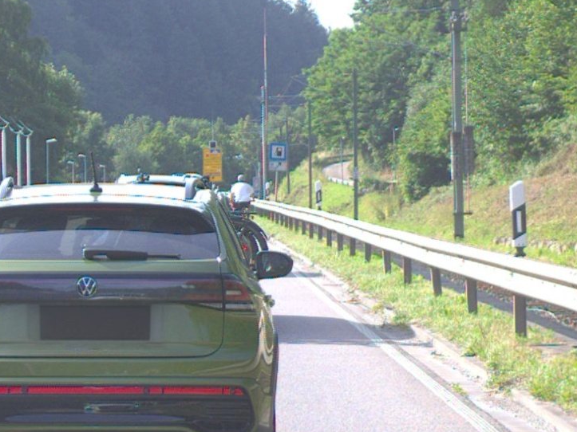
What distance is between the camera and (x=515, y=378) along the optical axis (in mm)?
19918

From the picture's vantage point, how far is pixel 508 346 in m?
22.7

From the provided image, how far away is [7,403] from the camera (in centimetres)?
1166

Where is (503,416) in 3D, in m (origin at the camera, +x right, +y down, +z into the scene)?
(1.39, 1.30, 17.80)

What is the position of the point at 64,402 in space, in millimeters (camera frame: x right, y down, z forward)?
(-957, 796, 11659)

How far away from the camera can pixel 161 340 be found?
11.8 meters

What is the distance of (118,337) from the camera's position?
11730mm

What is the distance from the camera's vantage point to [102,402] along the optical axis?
11.6 m

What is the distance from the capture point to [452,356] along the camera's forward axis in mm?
24033

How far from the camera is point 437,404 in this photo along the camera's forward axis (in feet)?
61.3

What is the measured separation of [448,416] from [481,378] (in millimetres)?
3302

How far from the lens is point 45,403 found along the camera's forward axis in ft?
38.2

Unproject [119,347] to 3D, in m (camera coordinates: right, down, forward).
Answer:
(-0.73, 0.57, 11.78)
